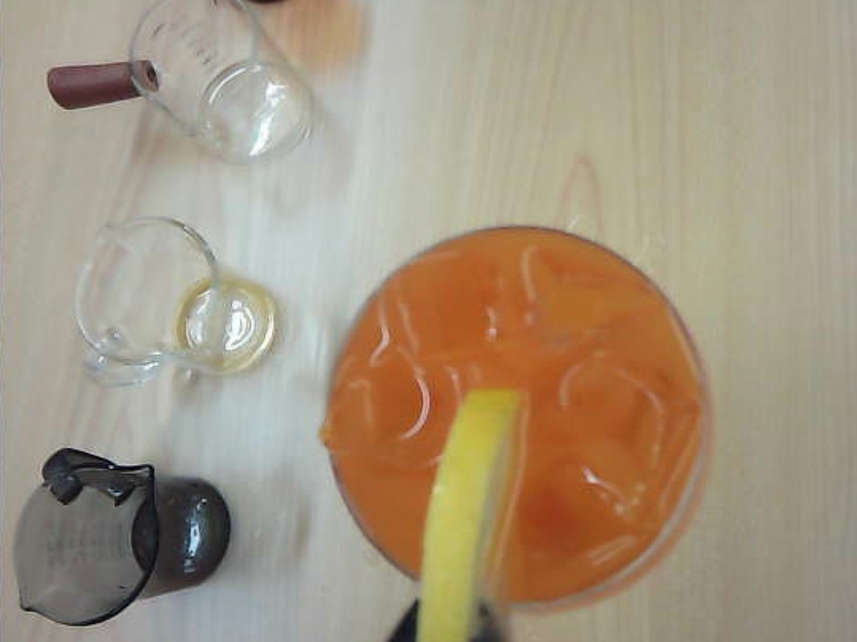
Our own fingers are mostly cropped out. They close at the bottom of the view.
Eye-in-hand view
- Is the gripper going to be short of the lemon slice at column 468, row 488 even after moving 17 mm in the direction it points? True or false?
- False.
